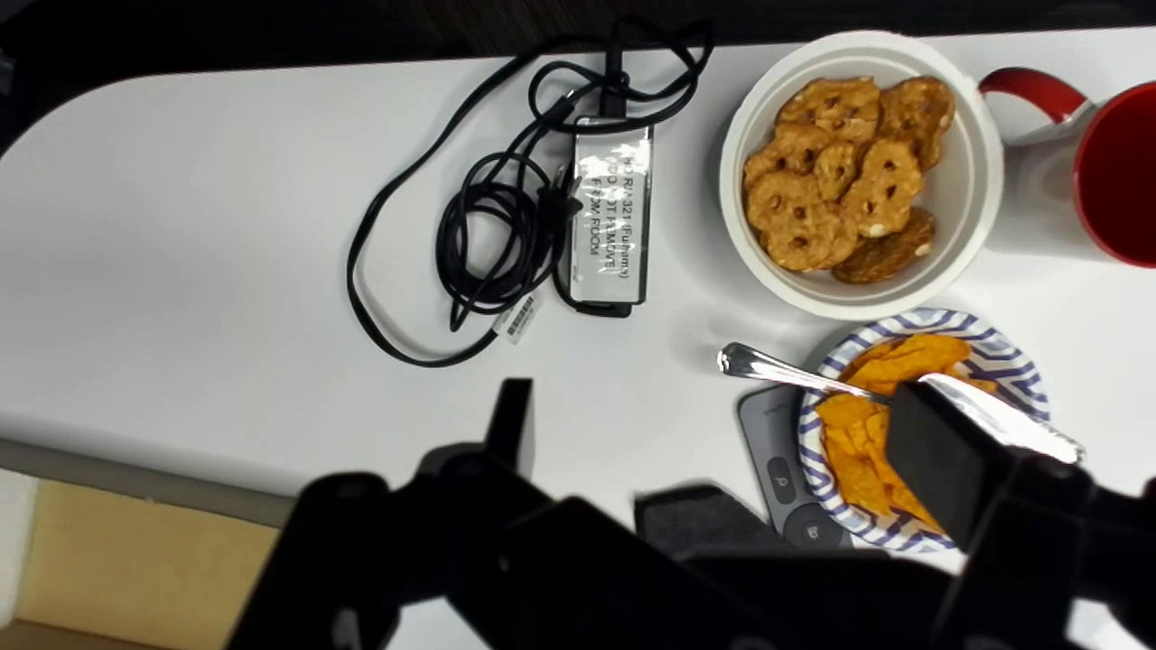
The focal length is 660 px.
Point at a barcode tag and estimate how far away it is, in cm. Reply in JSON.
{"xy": [511, 323], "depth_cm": 41.6}
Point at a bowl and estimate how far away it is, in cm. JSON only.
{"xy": [880, 55], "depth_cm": 36.4}
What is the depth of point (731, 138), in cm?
35.5
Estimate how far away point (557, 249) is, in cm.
39.8
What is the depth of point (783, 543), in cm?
42.4
